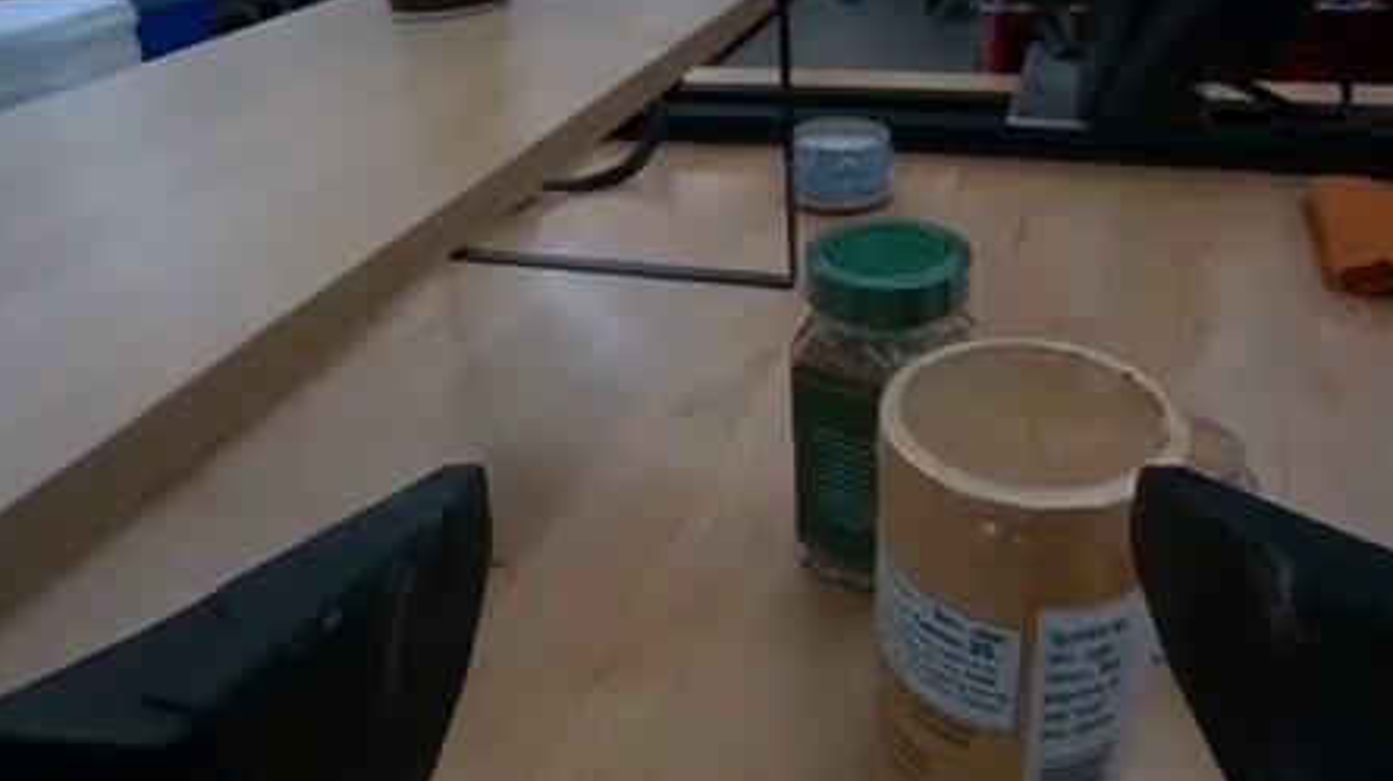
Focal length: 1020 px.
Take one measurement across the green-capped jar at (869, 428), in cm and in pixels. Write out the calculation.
True span ~ 11.3 cm
Edge pixels: (848, 580), (900, 220)
Apparent span = sqrt((900 - 848)**2 + (580 - 220)**2) = 364 px
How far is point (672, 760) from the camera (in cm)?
27.0
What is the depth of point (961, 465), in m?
0.210
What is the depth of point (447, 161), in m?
0.250
